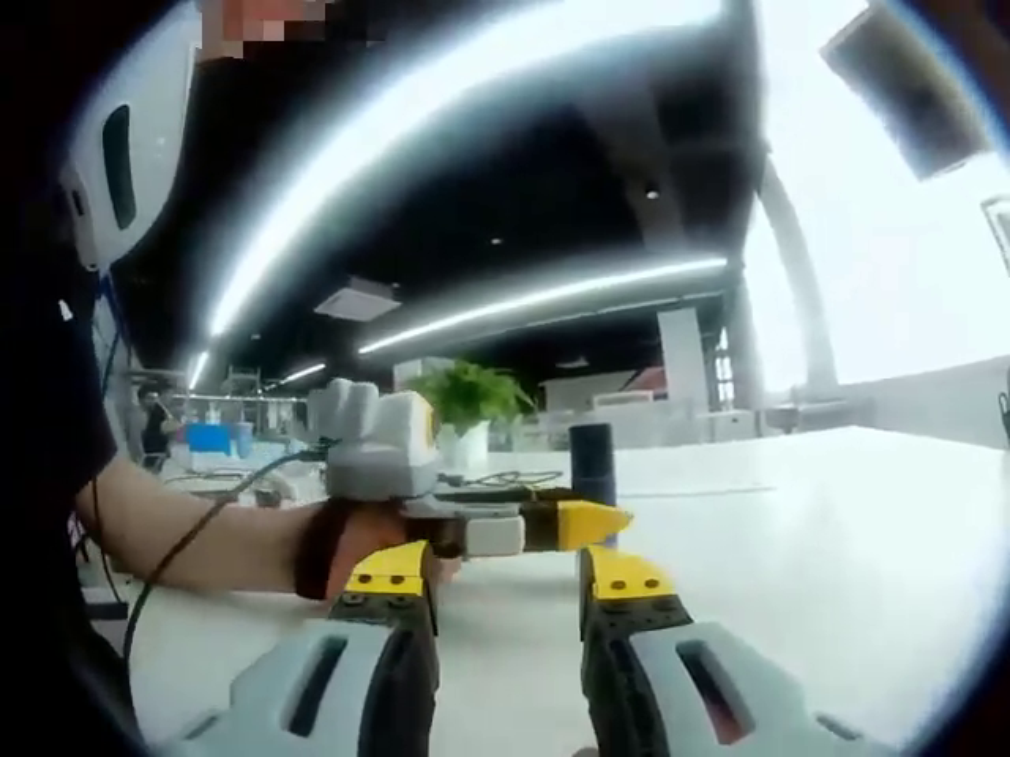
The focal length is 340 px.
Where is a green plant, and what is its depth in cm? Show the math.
Position in the image: (467, 393)
Endpoints: (456, 361), (481, 421)
Apparent span = sqrt((481 - 456)^2 + (421 - 361)^2) = 65 px
Real span: about 18.6 cm
Distance = focal length * real span / apparent span = 340 * 18.6 / 65 = 97.3 cm
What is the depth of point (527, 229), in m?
2.938
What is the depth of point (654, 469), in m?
0.643
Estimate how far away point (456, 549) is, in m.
0.173
